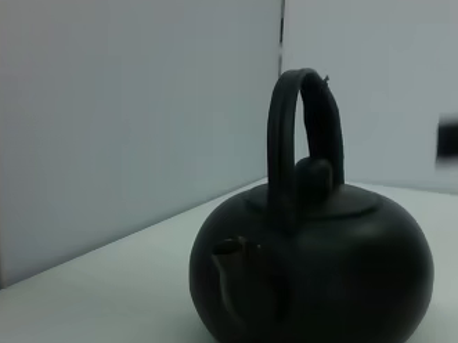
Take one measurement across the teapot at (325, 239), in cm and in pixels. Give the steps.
Actual size ~ 11.5 cm
Edge pixels: (237, 193), (431, 294)
Size in pixels = sqrt((431 - 237)**2 + (294 - 193)**2) = 219 px
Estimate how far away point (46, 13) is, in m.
0.57
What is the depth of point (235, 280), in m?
0.41
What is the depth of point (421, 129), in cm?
80.2
